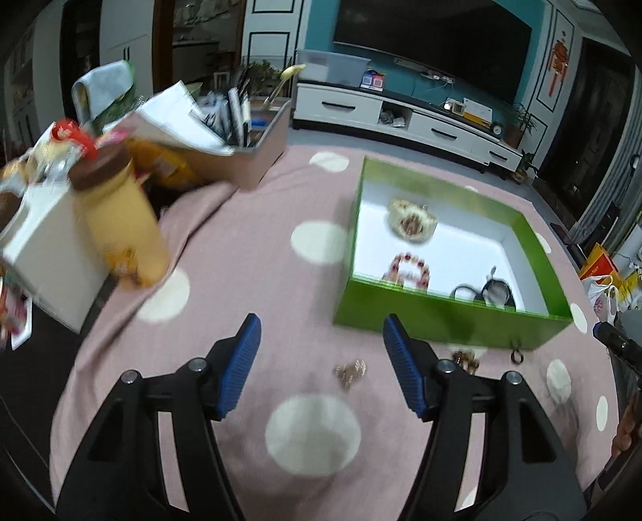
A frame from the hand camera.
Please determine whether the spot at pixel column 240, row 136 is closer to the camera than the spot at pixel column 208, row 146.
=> no
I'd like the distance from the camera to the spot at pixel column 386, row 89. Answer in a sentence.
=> From the viewpoint of this photo, the spot at pixel column 386, row 89 is 160.7 cm away.
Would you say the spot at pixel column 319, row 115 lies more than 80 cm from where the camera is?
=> yes
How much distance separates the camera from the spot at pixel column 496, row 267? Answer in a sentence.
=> The camera is separated from the spot at pixel column 496, row 267 by 29.6 cm.
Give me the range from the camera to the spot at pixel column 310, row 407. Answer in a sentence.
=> Looking through the camera, the spot at pixel column 310, row 407 is about 16.5 cm away.
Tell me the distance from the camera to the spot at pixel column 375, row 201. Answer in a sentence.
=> The spot at pixel column 375, row 201 has a depth from the camera of 34.6 cm.
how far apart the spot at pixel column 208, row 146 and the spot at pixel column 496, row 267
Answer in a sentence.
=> Taking depth into account, the spot at pixel column 208, row 146 and the spot at pixel column 496, row 267 are 42.6 cm apart.
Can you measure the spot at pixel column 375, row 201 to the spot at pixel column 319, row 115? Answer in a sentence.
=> The actual distance between the spot at pixel column 375, row 201 and the spot at pixel column 319, row 115 is close to 152.4 cm.
